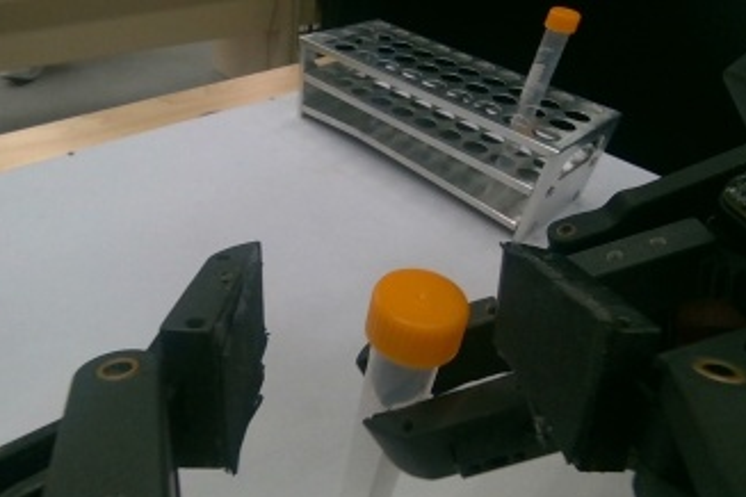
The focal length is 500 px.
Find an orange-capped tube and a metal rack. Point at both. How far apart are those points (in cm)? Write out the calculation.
Orange-capped tube: pixel (416, 324), depth ≈ 10.0 cm
Metal rack: pixel (359, 90), depth ≈ 42.2 cm
Difference in the image plane ≈ 16.8 cm
Depth difference = 42.2 - 10.0 = 32.2 cm
Total distance = sqrt(difference in the image plane^2 + depth difference^2) = sqrt(16.8^2 + 32.2^2) = 36.3 cm
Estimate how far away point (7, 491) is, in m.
0.064
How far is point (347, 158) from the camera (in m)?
0.421
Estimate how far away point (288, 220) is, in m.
0.353
